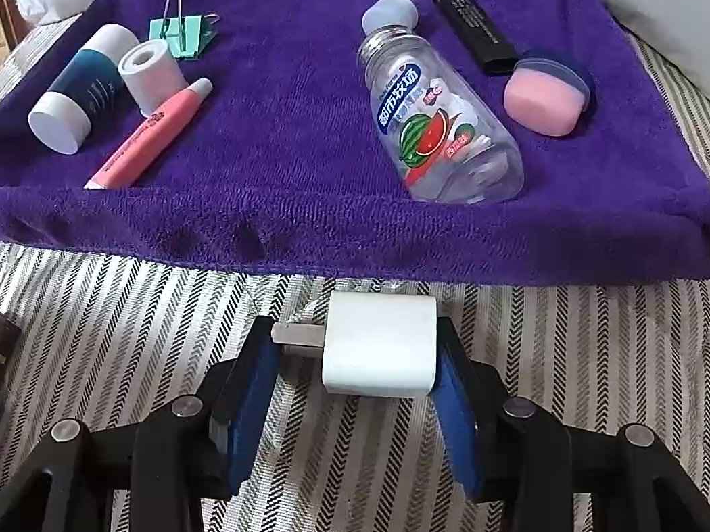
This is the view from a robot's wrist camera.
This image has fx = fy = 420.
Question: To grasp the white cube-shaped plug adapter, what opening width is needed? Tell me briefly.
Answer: Approximately 2.7 centimeters.

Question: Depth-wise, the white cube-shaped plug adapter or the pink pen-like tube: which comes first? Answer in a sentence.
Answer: That would be the white cube-shaped plug adapter.

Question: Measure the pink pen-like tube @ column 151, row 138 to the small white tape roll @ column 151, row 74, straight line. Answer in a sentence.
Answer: I'd say 3.3 centimeters.

